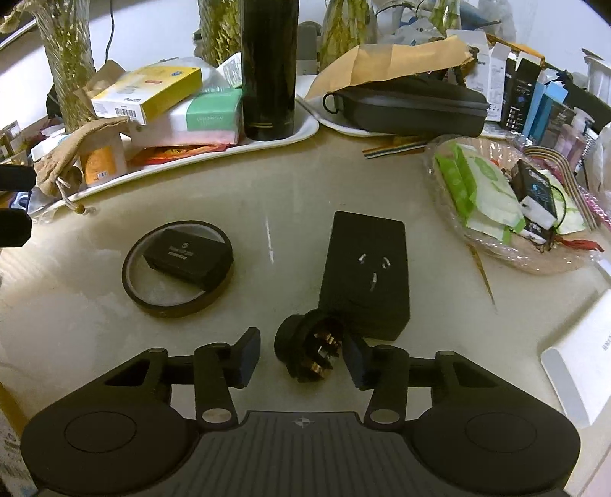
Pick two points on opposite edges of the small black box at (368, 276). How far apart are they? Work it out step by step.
Real span ~ 5.2 cm
Edge pixels: (325, 269), (408, 283)
Apparent span = sqrt((408 - 325)**2 + (283 - 269)**2) = 84 px
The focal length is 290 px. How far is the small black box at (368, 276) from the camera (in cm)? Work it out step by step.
Distance from the camera = focal length * real span / apparent span = 290 * 5.2 / 84 = 18.0 cm
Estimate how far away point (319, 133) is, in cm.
35.2
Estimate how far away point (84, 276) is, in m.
0.197
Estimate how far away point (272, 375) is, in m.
0.158
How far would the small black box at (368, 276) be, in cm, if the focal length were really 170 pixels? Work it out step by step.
Distance from the camera = focal length * real span / apparent span = 170 * 5.2 / 84 = 10.5 cm
